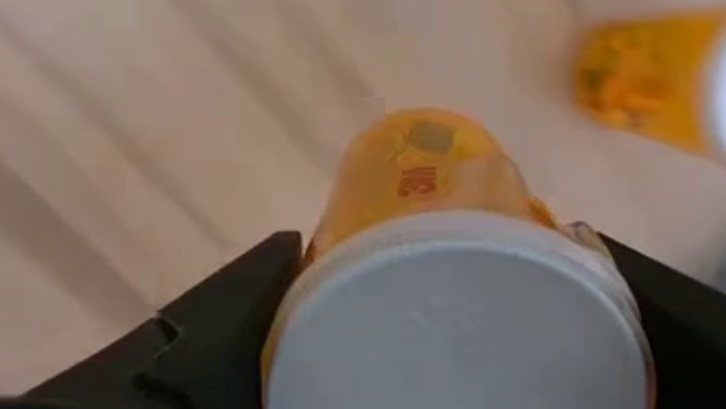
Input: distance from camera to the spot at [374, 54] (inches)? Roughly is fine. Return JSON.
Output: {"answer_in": 8}
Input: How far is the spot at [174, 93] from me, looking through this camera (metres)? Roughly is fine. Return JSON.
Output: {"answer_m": 0.19}
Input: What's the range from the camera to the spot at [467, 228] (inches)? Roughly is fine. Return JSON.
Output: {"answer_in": 3}
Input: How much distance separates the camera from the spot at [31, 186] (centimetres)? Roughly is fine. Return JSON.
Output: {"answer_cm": 19}
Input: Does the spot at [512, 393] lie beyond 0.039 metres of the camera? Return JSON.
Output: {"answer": true}
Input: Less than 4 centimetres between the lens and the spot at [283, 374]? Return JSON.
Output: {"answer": false}
